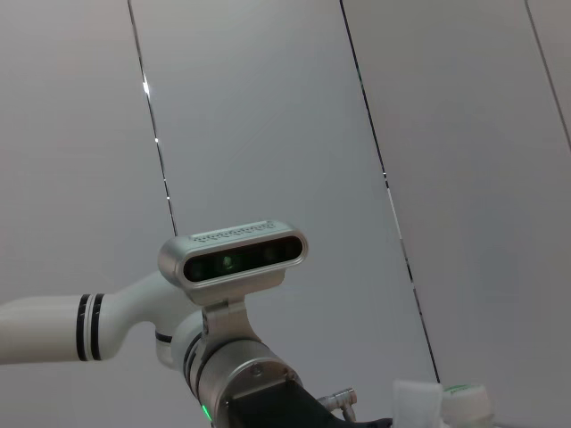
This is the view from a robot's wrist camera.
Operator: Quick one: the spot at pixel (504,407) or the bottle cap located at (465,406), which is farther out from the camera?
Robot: spot at pixel (504,407)
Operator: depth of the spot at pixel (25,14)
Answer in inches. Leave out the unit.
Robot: 34.5
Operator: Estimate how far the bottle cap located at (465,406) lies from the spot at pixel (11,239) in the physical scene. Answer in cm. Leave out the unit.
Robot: 70.3
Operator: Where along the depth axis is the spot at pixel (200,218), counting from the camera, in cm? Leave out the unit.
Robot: 89.7
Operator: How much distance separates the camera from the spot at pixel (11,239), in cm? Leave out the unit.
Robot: 80.8
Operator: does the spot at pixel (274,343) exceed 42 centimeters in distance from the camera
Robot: yes
